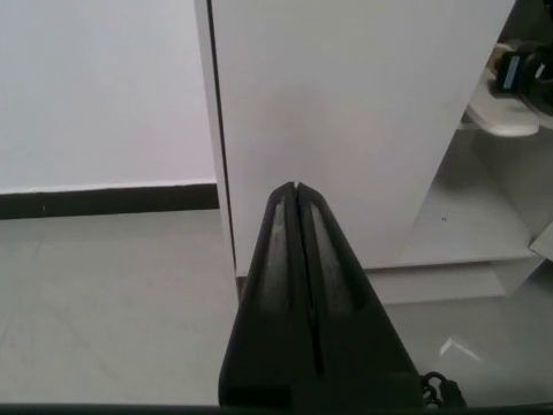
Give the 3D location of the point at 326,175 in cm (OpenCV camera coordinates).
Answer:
(4.7, -3.1, 37.0)

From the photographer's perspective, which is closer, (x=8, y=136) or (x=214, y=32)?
(x=214, y=32)

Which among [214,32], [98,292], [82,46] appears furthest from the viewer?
[98,292]

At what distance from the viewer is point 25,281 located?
0.600 meters

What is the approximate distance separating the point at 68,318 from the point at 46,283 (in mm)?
82

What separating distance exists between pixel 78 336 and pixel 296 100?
48.9cm

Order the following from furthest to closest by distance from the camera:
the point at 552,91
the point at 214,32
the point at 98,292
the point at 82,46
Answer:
the point at 98,292 > the point at 82,46 > the point at 552,91 > the point at 214,32

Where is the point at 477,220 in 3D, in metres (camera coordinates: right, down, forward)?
(0.293, 0.019, 0.559)

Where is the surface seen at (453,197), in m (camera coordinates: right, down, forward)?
(0.268, -0.015, 0.581)

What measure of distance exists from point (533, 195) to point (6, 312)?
806 millimetres

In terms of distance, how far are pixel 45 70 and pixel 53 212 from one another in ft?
0.878

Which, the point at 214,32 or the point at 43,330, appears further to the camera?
the point at 43,330

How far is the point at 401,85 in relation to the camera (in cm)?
30.7

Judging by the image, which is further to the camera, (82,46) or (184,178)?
(184,178)

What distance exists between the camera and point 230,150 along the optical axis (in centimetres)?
33.3

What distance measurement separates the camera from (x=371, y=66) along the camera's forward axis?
292 millimetres

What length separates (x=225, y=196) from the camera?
37.4 centimetres

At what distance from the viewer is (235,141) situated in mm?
327

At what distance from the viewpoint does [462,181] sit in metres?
0.601

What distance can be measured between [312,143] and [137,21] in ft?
1.005

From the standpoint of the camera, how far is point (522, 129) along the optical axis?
362mm

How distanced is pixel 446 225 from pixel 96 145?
0.553 meters

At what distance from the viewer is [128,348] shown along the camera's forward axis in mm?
545
